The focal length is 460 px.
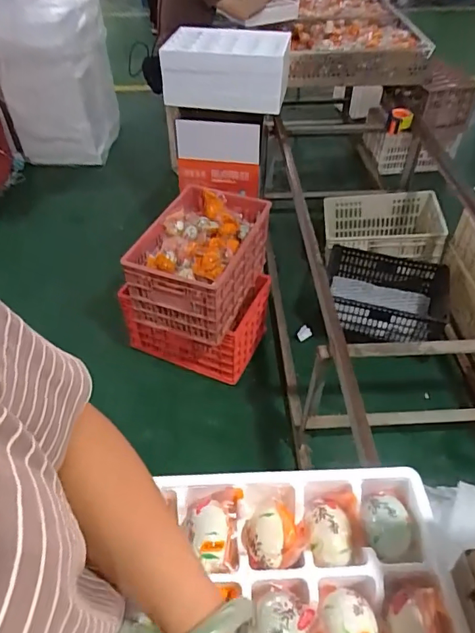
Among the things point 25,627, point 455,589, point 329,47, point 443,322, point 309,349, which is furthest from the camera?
point 329,47

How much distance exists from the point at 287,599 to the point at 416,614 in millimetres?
105

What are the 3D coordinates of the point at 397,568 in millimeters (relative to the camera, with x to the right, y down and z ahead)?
(141, 222, 407)

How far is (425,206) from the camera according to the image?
6.862 feet

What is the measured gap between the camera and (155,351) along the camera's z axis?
1.759 metres

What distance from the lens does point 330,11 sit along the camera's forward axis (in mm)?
2469

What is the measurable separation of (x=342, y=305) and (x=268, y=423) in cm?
50.4

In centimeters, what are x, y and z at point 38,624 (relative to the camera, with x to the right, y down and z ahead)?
(-8.3, 12.8, 19.2)

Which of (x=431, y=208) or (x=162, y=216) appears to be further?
(x=431, y=208)

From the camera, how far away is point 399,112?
6.585 ft

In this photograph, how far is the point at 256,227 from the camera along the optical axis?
154.2 centimetres

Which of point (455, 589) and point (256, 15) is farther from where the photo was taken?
point (256, 15)

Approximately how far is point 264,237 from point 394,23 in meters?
1.563

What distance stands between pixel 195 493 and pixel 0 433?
0.258 m

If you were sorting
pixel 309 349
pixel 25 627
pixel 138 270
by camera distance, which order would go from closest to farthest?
pixel 25 627 → pixel 138 270 → pixel 309 349

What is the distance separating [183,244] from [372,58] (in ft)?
4.212

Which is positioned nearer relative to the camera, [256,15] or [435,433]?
[435,433]

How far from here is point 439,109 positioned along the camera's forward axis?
2513mm

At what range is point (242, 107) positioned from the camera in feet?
5.724

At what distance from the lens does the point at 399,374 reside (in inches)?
66.22

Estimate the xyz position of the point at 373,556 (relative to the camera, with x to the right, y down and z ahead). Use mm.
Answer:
(121, 213, 412)

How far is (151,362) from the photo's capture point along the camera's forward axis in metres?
1.839

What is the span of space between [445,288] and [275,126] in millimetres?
989
